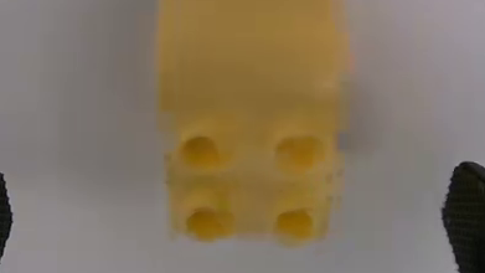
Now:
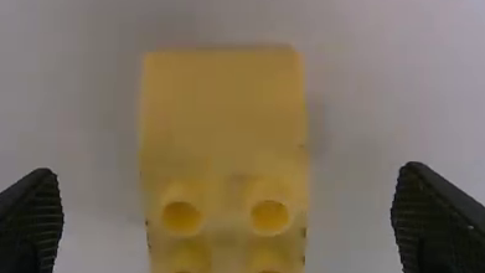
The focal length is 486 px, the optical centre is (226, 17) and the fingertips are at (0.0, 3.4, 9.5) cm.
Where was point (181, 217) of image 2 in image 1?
[202, 154]
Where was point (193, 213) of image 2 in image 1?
[214, 150]
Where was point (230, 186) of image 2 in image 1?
[253, 124]
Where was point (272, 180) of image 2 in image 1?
[299, 118]
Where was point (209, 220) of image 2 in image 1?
[231, 157]
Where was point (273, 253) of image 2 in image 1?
[299, 193]
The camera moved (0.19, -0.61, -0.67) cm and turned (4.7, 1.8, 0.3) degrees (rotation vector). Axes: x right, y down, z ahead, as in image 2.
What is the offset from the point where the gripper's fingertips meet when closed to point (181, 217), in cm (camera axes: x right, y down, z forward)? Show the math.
Same point in image 1: (202, 154)
Lens distortion: small, but the point shifts too little to triangulate reliably
Estimated depth ≈ 8.3 cm
Right of the camera = (x - centre x) × depth / focal length = (181 - 226) × 8.3 / 486 = -0.8 cm
Down from the camera = (y - centre y) × depth / focal length = (217 - 17) × 8.3 / 486 = 3.4 cm
Offset = (right, down, depth) - fingertips = (-0.8, 3.4, 8.3) - (0.0, 3.4, 9.5) = (-0.8, 0.0, -1.2) cm
If I closed now, would that point be between the fingertips? yes
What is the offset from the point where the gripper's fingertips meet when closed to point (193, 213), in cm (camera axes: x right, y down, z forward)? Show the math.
Same point in image 1: (214, 150)
Lens distortion: small
Without the rotation = (214, 150) rotated by (-4.7, -1.8, -0.3) degrees = (199, 194)
Parallax in y = 194 - 213 = -19 px
Pixels from centre = 194 - 17 = 177 px
Depth = (focal length × move down - pixels from centre × move ahead) / parallax = (486 × (-0.61) - 177 × (-0.67)) / (-19) = (-296.46 - (-118.59)) / (-19) = -177.87 / (-19) = 9.4 cm
Right of the camera = (x - centre x) × depth / focal length = (193 - 226) × 9.4 / 486 = -0.6 cm
Down from the camera = (y - centre y) × depth / focal length = (213 - 17) × 9.4 / 486 = 3.8 cm
Offset = (right, down, depth) - fingertips = (-0.6, 3.8, 9.4) - (0.0, 3.4, 9.5) = (-0.6, 0.4, -0.1) cm
If I closed now, would that point be between the fingertips? yes
